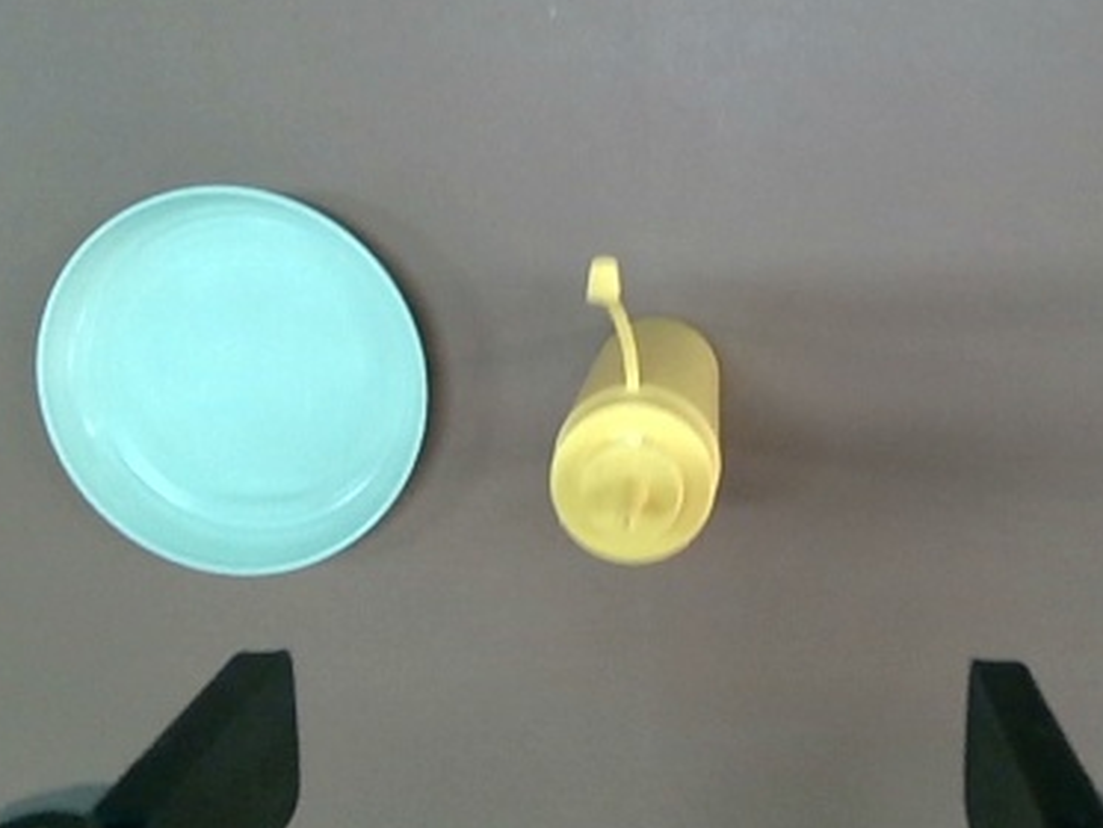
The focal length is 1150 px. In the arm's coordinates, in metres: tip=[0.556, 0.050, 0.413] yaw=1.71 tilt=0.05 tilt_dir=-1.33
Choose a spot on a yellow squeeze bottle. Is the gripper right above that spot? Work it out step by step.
Yellow squeeze bottle: pixel (634, 456)
Where the gripper would land: (725, 291)
Gap right in the picture ~ -0.028 m
Gap up in the picture ~ -0.036 m
Picture right, in the arm's axes = (cos(yaw), sin(yaw)) = (cos(1.71), sin(1.71)) = (-0.139, 0.990)
Picture up, in the arm's axes = (-sin(yaw), cos(yaw)) = (-0.990, -0.139)
Move = gap right * picture right + gap up * picture up = -0.028 * (-0.139, 0.990) + (-0.036) * (-0.990, -0.139) = (0.040, -0.023) m
Goal = tip + move = (0.556, 0.050) + (0.040, -0.023) = (0.596, 0.027) m
Distance to move = sqrt(0.040**2 + (-0.023)**2) = 0.046 m
Lined up (within 0.02 m)? 0.046 >= 0.02, so no
